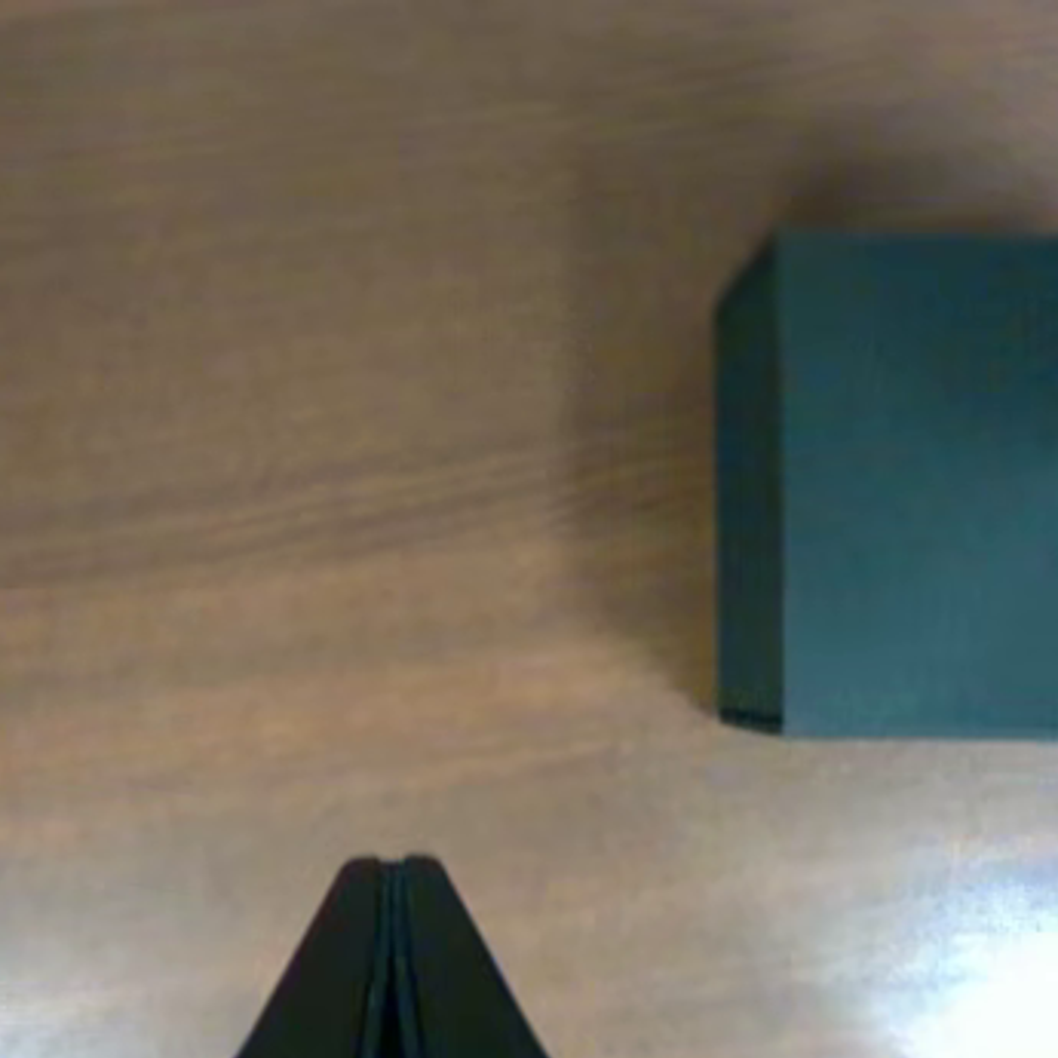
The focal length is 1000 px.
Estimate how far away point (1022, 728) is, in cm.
33.9
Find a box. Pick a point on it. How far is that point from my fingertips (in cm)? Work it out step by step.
Where the fingertips would meet: pixel (392, 906), depth ≈ 9.5 cm
Box: pixel (1044, 464), depth ≈ 34.7 cm
Forward = object depth − fingertip depth = 34.7 − 9.5 = 25.2 cm
Right of the fingertips ≈ 22.7 cm
Down from the fingertips ≈ -6.5 cm
Straight-line distance = √(forward² + right² + down²) = √(25.2² + 22.7² + (-6.5)²) = 34.5 cm
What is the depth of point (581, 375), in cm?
44.1
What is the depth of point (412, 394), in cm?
44.3
